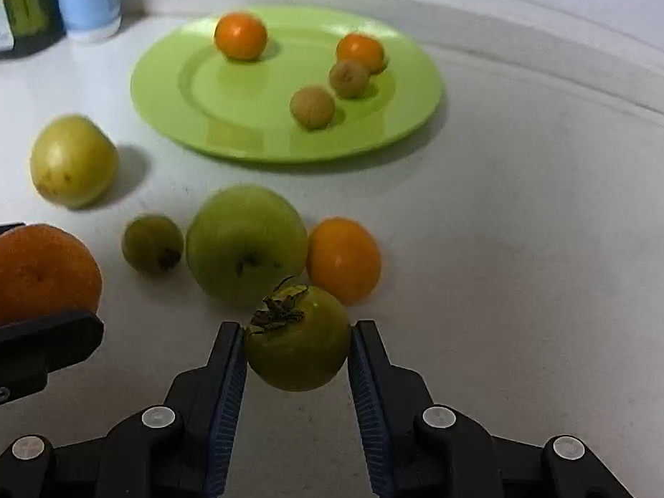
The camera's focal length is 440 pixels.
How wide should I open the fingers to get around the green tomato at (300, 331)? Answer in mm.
26 millimeters.
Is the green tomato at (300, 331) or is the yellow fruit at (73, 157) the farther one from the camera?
The yellow fruit.
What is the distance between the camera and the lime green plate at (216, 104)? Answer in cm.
28.6 centimeters.
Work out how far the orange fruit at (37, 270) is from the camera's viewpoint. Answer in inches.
4.3 inches.
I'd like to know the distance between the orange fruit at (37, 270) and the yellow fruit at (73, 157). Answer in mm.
106 millimeters.
